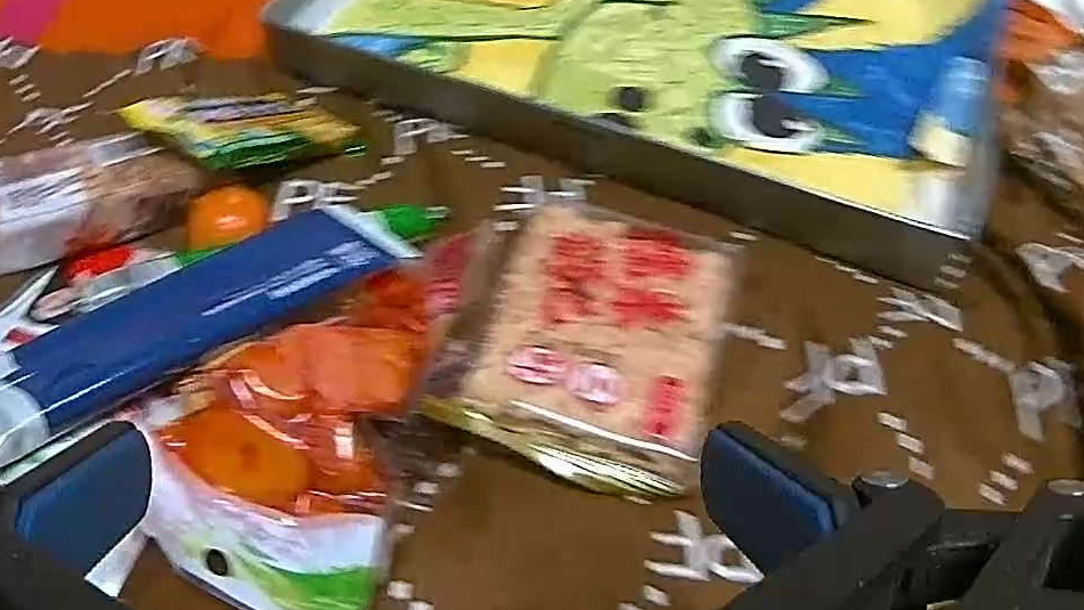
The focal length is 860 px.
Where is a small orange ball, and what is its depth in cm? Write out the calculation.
Location: (229, 212)
Opposite edges: (187, 223), (268, 207)
Span in the image = √((268 - 187)² + (223 - 207)²) = 83 px
Actual span ≈ 3.3 cm
Depth = focal length × actual span / span in the image = 860 × 3.3 / 83 = 34.2 cm
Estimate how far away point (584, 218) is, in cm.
29.8
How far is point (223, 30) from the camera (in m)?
0.455
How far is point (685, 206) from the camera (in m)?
0.343
